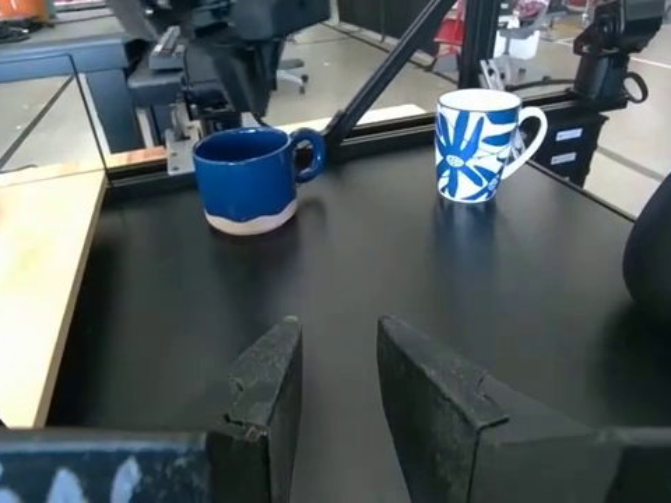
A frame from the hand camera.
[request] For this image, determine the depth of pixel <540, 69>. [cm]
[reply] 366.7
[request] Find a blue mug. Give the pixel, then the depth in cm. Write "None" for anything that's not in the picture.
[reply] <252, 176>, 44.2 centimeters
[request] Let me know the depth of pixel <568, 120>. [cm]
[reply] 72.9
